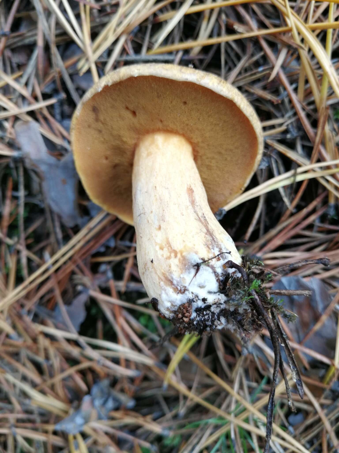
the mushroom cap depth ... 0.136 meters
Distance (the bolete mushroom at (170, 178), the mushroom cap at (164, 112)) ... 0.025 meters
camera proximity point (78, 236) vs the bolete mushroom at (170, 178) ... the bolete mushroom at (170, 178)
